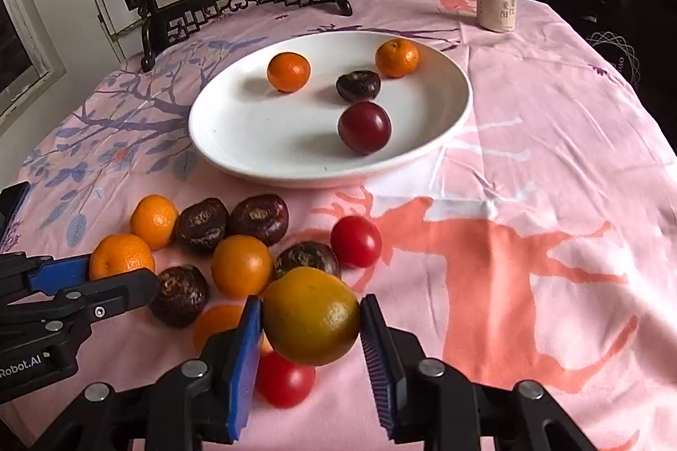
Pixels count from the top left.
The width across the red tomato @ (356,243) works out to 1 inch.
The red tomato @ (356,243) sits 7 inches from the camera.
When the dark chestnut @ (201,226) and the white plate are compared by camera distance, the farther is the white plate.
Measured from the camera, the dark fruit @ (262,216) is 9 inches away.
